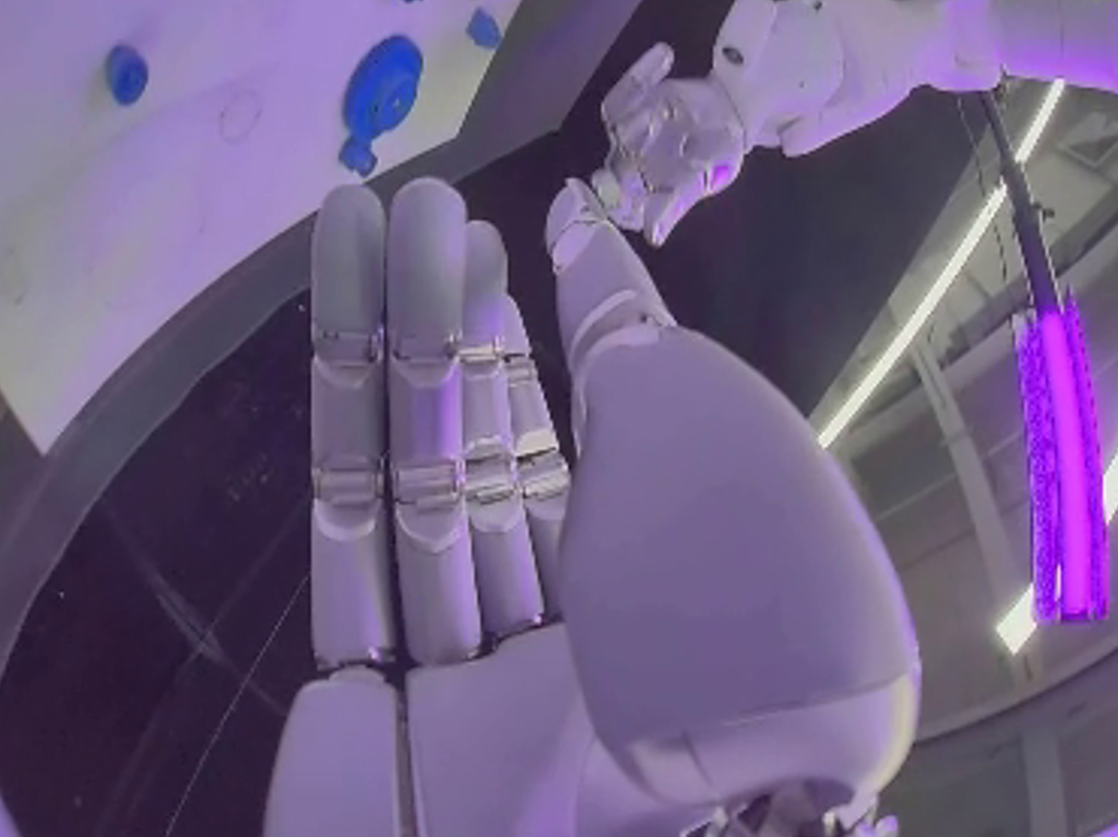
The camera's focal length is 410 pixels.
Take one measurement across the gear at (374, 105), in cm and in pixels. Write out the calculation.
Physical size ≈ 5.8 cm
Edge pixels: (357, 141), (407, 41)
Size in pixels = √((407 - 357)² + (141 - 41)²) = 112 px
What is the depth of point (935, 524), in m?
2.16
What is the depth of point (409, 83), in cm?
21.0
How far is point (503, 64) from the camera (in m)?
0.35
